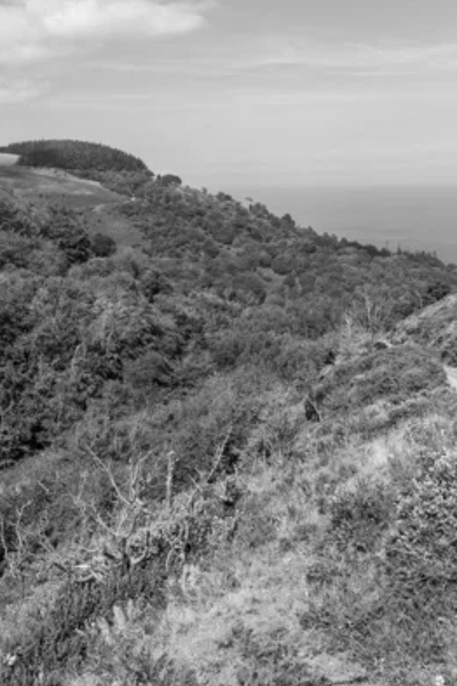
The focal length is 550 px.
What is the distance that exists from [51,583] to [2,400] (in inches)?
1131

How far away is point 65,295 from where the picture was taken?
5107cm

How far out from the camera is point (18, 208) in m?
78.0

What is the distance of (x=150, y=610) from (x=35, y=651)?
157 cm

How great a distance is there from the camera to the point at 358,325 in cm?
4993

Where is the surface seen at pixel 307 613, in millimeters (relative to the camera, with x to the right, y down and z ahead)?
(1010, 3359, 7387)

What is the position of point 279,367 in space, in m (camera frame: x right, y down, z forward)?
(3.96, 1.75, 42.55)

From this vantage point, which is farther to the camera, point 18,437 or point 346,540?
point 18,437

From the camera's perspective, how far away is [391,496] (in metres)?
9.55

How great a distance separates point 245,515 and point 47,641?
4.29 meters

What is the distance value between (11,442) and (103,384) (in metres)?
9.63

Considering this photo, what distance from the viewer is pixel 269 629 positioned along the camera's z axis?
24.5 feet

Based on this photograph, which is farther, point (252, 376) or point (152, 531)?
point (252, 376)

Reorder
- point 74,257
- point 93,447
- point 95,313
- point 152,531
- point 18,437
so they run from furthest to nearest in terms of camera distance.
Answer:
point 74,257, point 95,313, point 18,437, point 93,447, point 152,531

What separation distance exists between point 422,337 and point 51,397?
84.3 ft

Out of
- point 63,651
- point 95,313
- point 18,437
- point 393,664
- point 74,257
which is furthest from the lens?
point 74,257

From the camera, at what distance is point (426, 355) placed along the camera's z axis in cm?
2271

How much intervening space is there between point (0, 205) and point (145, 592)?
7393cm

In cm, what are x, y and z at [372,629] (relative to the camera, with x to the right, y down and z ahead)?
(165, 321, 667)

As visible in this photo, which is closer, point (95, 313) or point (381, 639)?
point (381, 639)

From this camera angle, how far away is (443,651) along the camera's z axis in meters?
6.04

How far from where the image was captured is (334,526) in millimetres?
9652

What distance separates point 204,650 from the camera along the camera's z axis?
7.40m
